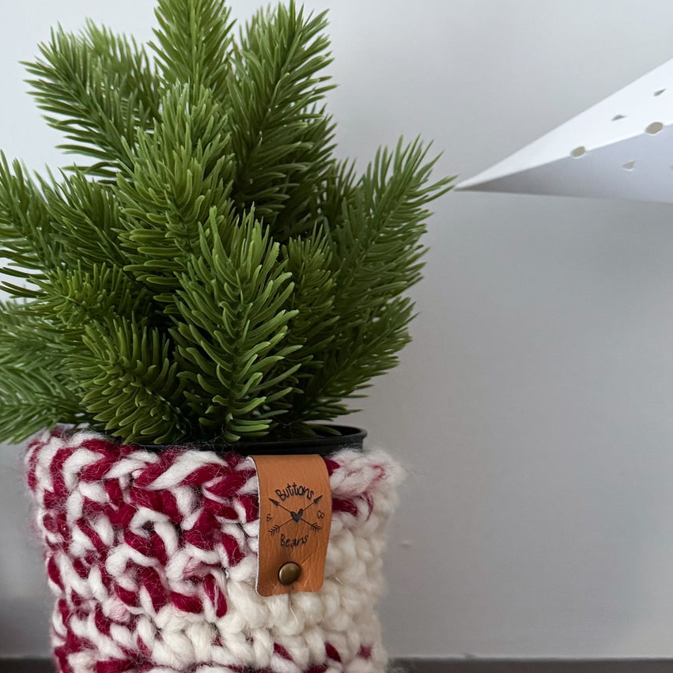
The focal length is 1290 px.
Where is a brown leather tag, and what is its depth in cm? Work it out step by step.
Pixel: (293, 523)
Edges: (290, 591), (296, 454)
Span in the image = √((296 - 290)² + (591 - 454)²) = 137 px
Physical span ≈ 3.9 cm
Distance = focal length · physical span / span in the image = 1290 · 3.9 / 137 = 36.7 cm
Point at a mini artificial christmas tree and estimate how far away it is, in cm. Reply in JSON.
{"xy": [195, 352], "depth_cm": 37.0}
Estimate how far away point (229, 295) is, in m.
0.35
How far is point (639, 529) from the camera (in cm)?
48.9
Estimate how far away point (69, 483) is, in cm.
37.8
